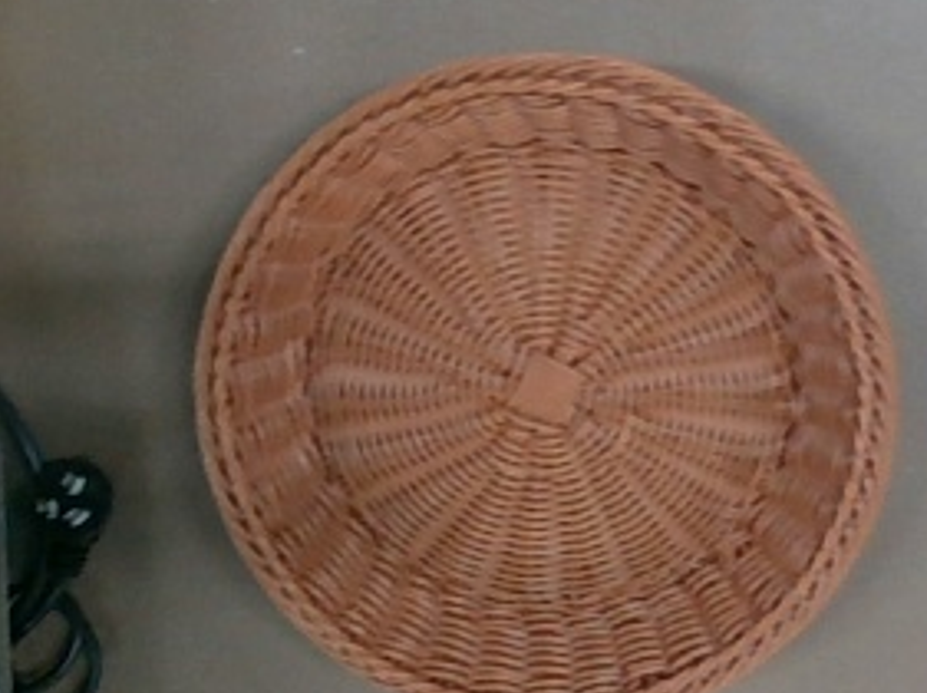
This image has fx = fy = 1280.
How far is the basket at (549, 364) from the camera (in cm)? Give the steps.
Real span ≈ 29.3 cm
Edge pixels: (196, 392), (895, 392)
Span in pixels = 895 - 196 = 699 px
Distance = focal length × real span / span in pixels = 1280 × 29.3 / 699 = 53.7 cm
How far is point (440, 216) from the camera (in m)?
0.554
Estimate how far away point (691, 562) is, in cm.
58.3
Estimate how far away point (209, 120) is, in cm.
56.7
